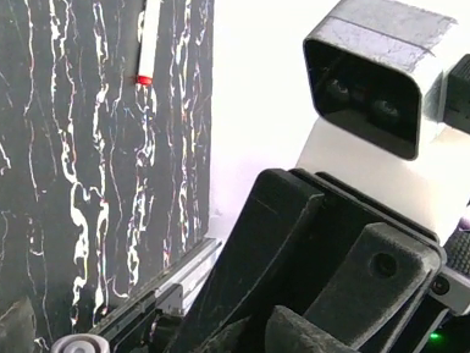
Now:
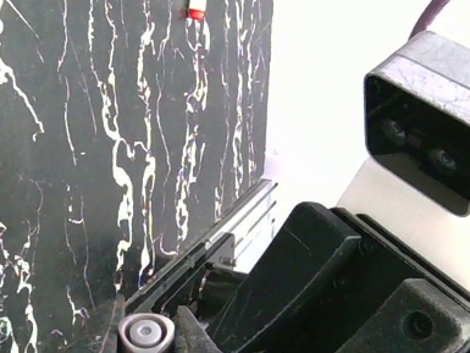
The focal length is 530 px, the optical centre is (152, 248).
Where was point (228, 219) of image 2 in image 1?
[176, 271]
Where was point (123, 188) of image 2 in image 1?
[80, 228]
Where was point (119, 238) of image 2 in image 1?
[75, 275]
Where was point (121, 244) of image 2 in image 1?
[77, 281]
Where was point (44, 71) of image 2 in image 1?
[12, 114]
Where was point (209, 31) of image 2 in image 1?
[156, 96]
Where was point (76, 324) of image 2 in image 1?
[34, 352]
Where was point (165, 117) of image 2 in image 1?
[117, 168]
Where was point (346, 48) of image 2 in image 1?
[277, 119]
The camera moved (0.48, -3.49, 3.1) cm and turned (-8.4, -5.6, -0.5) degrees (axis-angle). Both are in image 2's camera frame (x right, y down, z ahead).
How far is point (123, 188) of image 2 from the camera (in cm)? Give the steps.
In image 1: (80, 228)
Lens distortion: small
Without the rotation = (80, 228) rotated by (8.4, 5.6, 0.5) degrees = (132, 149)
Disparity in y = 149 - 188 = -39 px
Pixels from centre = 149 - 248 = -99 px
Depth = (focal length * move down - pixels from centre * move ahead) / disparity = (530 * (-3.49) - (-99) * 3.1) / (-39) = (-1849.7 - (-306.9)) / (-39) = -1542.8 / (-39) = 39.6 cm
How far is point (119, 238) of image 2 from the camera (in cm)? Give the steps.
In image 1: (75, 275)
Lens distortion: small
Without the rotation = (75, 275) rotated by (8.4, 5.6, 0.5) degrees = (127, 197)
Disparity in y = 197 - 238 = -41 px
Pixels from centre = 197 - 248 = -51 px
Depth = (focal length * move down - pixels from centre * move ahead) / disparity = (530 * (-3.49) - (-51) * 3.1) / (-41) = (-1849.7 - (-158.1)) / (-41) = -1691.6 / (-41) = 41.3 cm
